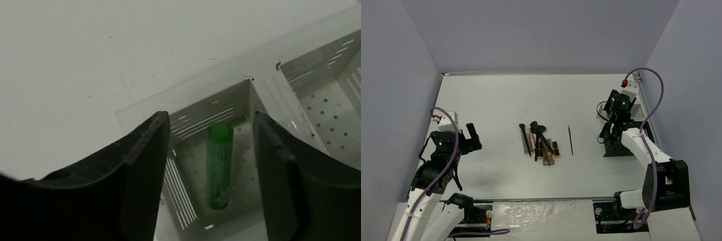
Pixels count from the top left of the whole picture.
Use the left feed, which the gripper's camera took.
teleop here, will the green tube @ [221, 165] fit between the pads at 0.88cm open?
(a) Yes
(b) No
(b) No
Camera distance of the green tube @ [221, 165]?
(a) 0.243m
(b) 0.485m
(a) 0.243m
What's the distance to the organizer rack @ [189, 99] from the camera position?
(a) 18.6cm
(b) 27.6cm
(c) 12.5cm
(a) 18.6cm
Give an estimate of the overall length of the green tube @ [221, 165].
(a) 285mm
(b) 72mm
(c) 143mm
(b) 72mm
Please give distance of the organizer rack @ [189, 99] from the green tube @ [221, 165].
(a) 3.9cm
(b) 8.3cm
(b) 8.3cm
